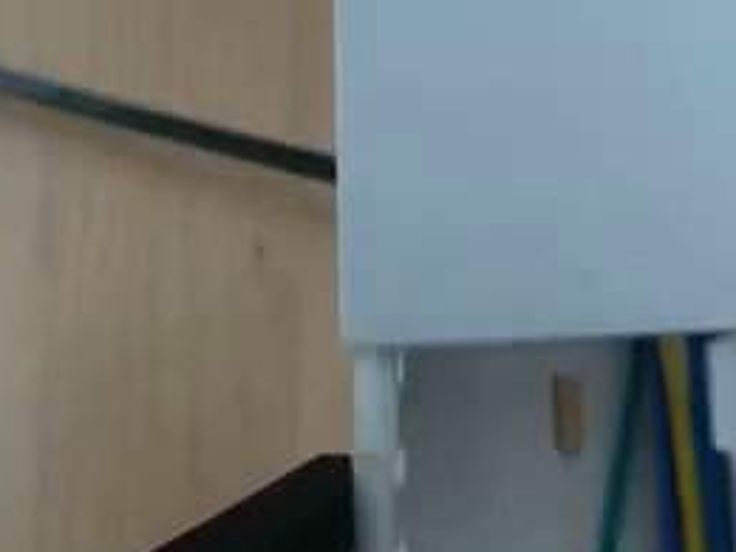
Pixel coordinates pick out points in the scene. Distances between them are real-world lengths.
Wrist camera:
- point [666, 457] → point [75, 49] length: 12.1 cm
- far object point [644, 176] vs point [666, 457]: Point [666, 457]
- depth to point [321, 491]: 9.5 cm
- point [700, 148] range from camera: 9.2 cm
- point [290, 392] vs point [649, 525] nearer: Point [649, 525]
